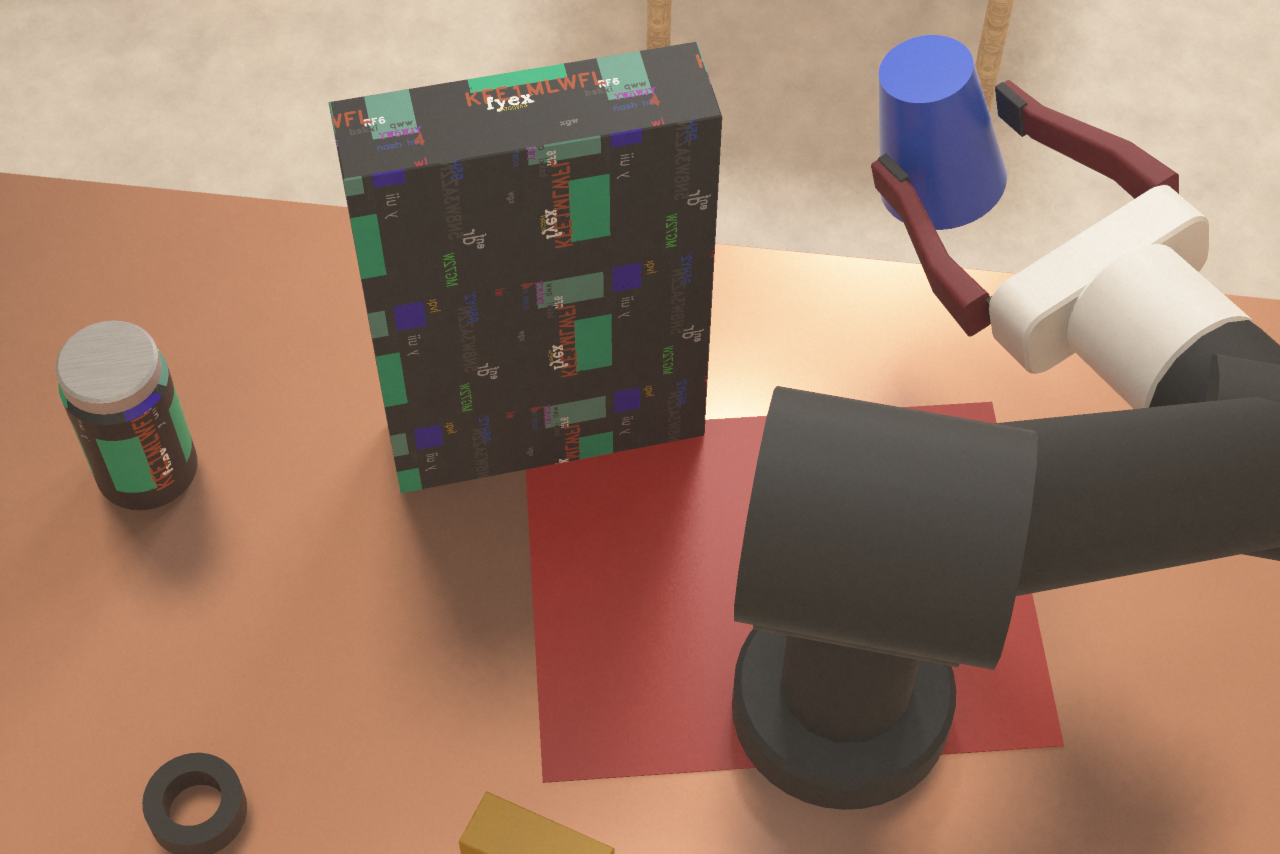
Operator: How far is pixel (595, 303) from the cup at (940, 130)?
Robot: 215 mm
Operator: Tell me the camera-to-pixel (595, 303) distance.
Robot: 1115 mm
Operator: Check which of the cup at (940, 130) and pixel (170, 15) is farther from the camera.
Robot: pixel (170, 15)
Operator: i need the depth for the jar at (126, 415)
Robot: 1140 mm
